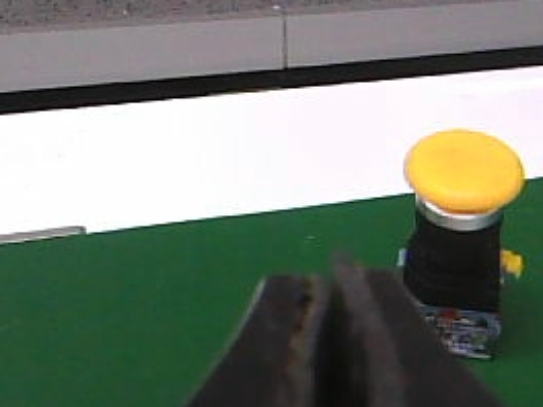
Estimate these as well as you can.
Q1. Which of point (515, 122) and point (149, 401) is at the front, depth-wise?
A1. Point (149, 401)

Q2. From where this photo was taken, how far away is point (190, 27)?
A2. 22.7 inches

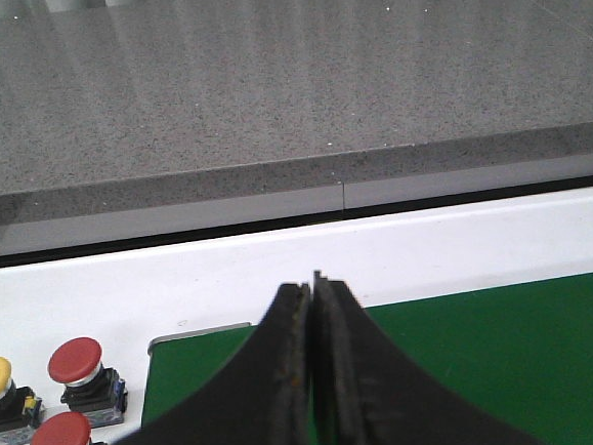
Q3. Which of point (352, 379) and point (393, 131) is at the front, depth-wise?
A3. Point (352, 379)

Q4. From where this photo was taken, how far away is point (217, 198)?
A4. 21.4 inches

